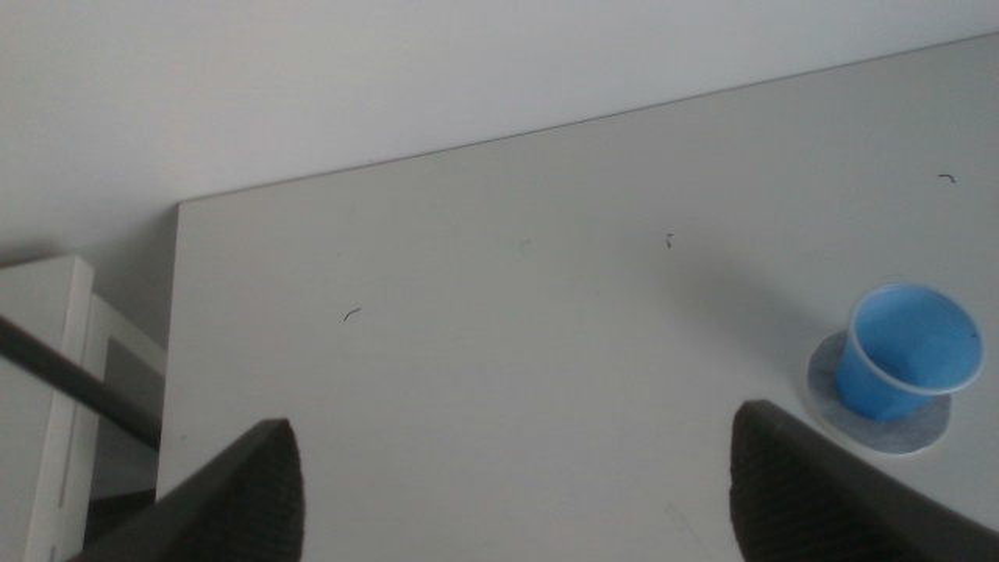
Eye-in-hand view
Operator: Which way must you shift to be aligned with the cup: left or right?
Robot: Right
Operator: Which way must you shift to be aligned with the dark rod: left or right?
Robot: Left
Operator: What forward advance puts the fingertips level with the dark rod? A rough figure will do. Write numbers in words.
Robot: Eleven inches
